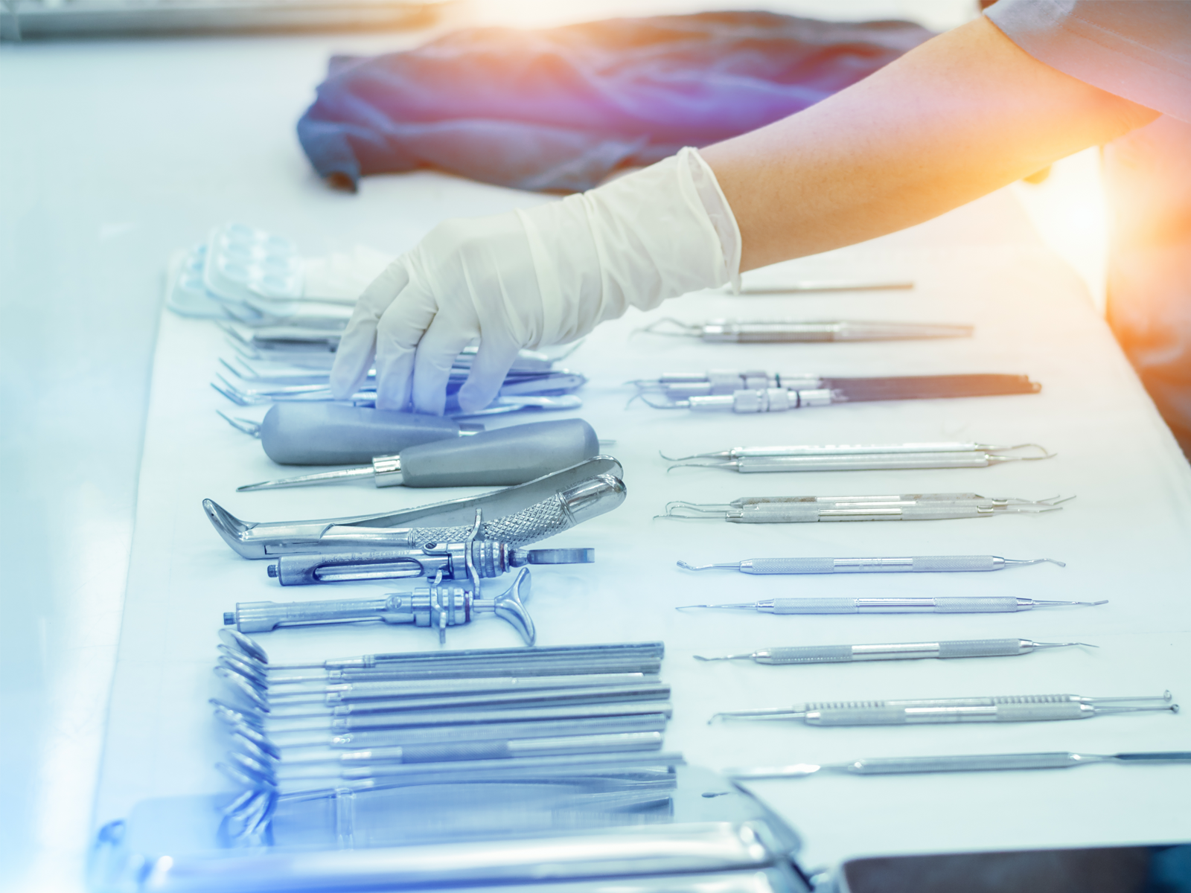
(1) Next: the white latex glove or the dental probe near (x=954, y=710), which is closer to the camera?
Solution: The dental probe.
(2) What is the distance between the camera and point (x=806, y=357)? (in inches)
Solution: 28.1 inches.
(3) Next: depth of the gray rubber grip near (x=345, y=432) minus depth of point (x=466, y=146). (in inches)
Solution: -8.3 inches.
